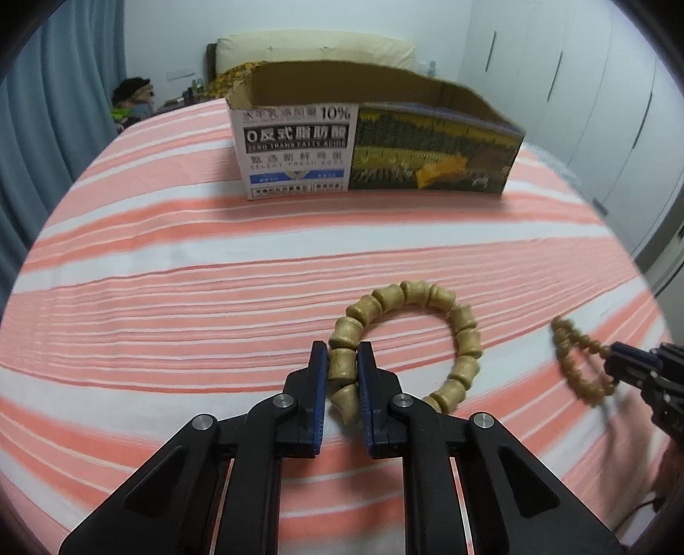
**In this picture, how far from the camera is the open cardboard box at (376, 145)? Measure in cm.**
Around 18.7 cm.

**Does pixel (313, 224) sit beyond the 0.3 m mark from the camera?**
No

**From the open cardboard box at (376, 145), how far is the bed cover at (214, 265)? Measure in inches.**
Roughly 5.9 in.

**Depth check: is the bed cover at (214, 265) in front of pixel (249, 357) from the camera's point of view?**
No

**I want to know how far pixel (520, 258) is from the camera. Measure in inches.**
Its depth is about 7.6 in.

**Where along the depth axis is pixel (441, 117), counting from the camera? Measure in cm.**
17.0 cm.

